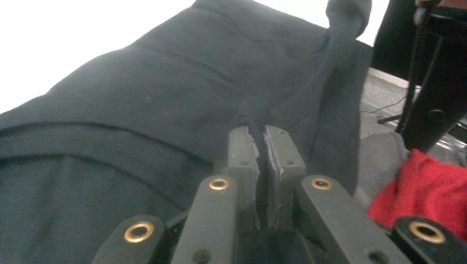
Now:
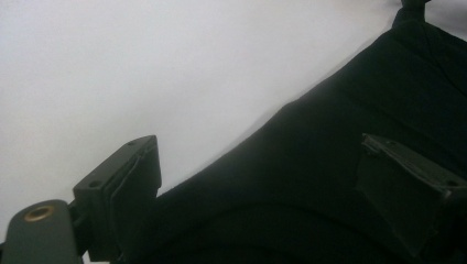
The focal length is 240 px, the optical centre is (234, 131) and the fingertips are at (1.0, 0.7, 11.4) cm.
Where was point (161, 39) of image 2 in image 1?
out of view
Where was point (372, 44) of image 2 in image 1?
[178, 13]
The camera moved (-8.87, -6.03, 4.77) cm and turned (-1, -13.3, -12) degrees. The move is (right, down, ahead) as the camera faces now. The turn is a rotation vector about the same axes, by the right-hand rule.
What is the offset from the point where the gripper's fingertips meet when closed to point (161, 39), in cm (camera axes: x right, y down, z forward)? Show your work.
In image 1: out of view, so can't triangulate
Depth: about 21.5 cm
Right of the camera: about -6.6 cm
Down from the camera: about -8.4 cm
Offset = (right, down, depth) - fingertips = (-6.6, -8.4, 21.5) - (1.0, 0.7, 11.4) = (-7.6, -9.1, 10.1) cm
Between the fingers? no
